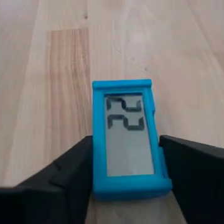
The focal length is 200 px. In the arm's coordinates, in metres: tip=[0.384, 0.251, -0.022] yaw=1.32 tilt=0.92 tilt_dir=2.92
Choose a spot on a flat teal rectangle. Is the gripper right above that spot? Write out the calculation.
Flat teal rectangle: at (126, 137)
Where the gripper would land: (130, 145)
Offset right in the picture ≈ -0.002 m
Offset up in the picture ≈ 0.000 m
Picture right, in the arm's axes = (cos(yaw), sin(yaw)) = (cos(1.32), sin(1.32)) = (0.248, 0.969)
Picture up, in the arm's axes = (-sin(yaw), cos(yaw)) = (-0.969, 0.248)
Move = offset right × picture right + offset up × picture up = -0.002 × (0.248, 0.969) + 0.000 × (-0.969, 0.248) = (0.000, -0.002) m
Goal = tip + move = (0.384, 0.251) + (0.000, -0.002) = (0.384, 0.249) m
Length of the move = √(0.000² + (-0.002)²) = 0.002 m
Lined up (within 0.02 m)? 0.002 < 0.02, so yes
